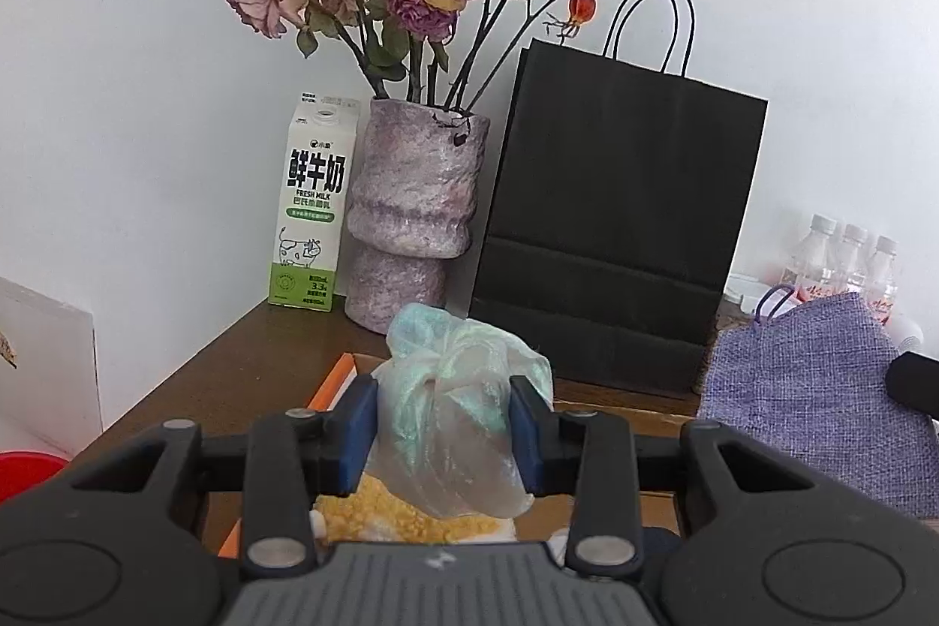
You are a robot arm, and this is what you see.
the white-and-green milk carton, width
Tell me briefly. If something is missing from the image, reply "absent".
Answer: 0.072 m or so.
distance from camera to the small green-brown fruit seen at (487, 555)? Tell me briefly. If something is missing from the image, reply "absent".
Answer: absent
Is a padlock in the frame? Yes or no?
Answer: No
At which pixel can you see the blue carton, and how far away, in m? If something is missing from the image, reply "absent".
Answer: absent
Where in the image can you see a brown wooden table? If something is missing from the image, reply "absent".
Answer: (268, 372)
